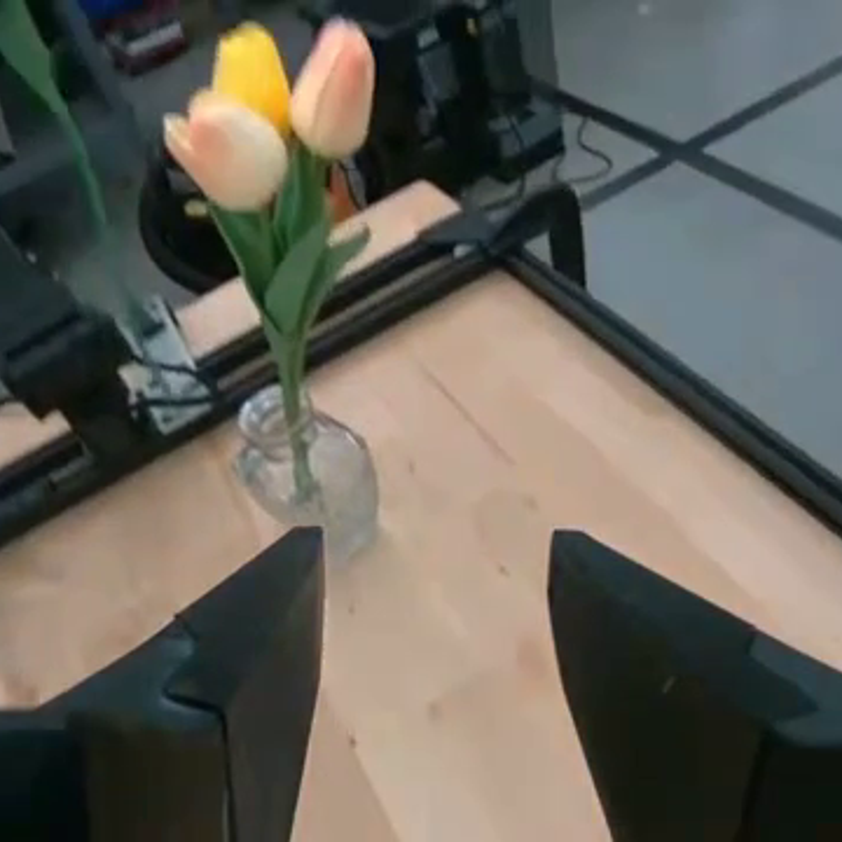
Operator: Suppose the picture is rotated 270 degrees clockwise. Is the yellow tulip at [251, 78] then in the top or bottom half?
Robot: Bottom
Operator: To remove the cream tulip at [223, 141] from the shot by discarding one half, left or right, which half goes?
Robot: Left
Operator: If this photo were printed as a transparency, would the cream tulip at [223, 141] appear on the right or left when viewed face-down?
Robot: Right
